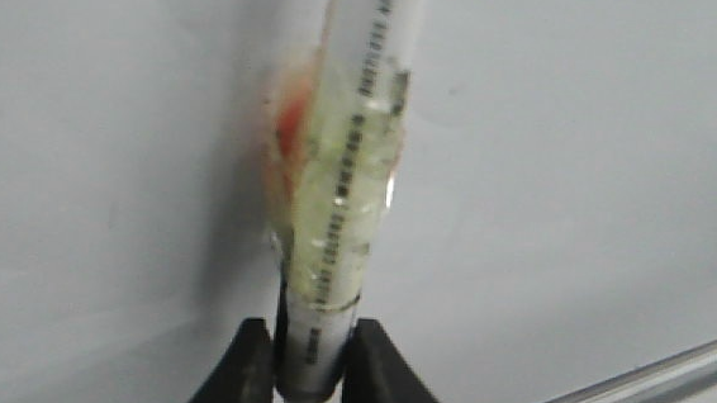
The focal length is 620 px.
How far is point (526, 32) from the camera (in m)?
0.14
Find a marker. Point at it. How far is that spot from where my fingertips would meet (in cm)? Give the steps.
Where the fingertips would meet: pixel (310, 364), depth ~ 11.6 cm
Marker: pixel (335, 151), depth ~ 9.1 cm
Forward = object depth - fingertip depth = 9.1 - 11.6 = -2.5 cm
Right of the fingertips ~ 0.4 cm
Down from the fingertips ~ -3.8 cm
Distance = sqrt(forward**2 + right**2 + down**2) = sqrt((-2.5)**2 + 0.4**2 + (-3.8)**2) = 4.6 cm
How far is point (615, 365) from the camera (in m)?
0.24
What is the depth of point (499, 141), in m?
0.15
